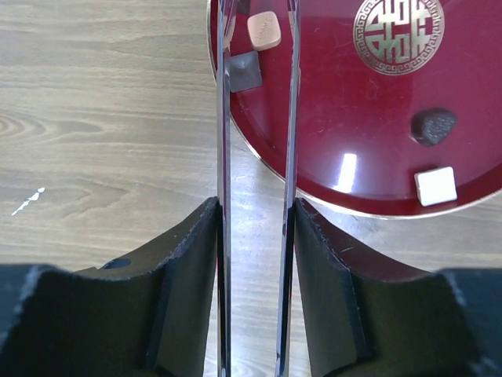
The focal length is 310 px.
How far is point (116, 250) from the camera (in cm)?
30.3
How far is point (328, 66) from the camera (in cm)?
26.1
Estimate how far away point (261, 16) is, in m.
0.257
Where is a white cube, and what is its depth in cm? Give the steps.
Position in the image: (436, 188)
Opposite edges: (417, 190), (454, 182)
Apparent size = √((454 − 417)² + (190 − 182)²) = 38 px
Physical size ≈ 3.1 cm
Distance from the camera = focal length × physical size / apparent size = 310 × 3.1 / 38 = 25.3 cm
